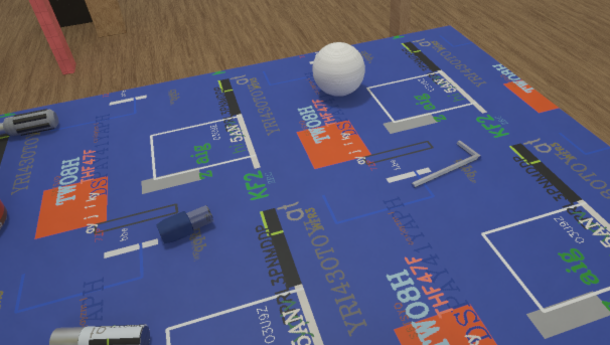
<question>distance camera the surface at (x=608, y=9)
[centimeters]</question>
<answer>241.5 cm or so.</answer>
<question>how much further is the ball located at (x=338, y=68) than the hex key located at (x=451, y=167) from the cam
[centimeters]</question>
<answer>The ball located at (x=338, y=68) is farther by 6.5 cm.</answer>
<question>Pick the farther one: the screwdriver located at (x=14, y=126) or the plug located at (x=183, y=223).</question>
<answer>The more distant is the screwdriver.</answer>
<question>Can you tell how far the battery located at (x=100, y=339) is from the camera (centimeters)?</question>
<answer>26.6 cm or so.</answer>
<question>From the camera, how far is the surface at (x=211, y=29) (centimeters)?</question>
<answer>The camera is 259.2 cm from the surface at (x=211, y=29).</answer>
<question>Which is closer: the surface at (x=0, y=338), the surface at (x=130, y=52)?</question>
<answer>The closer one is the surface at (x=0, y=338).</answer>
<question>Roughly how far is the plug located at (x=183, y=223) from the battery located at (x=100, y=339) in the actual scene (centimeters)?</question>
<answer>Estimated: 8.9 cm.</answer>
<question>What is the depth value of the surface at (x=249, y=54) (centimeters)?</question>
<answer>The camera is 233.1 cm from the surface at (x=249, y=54).</answer>
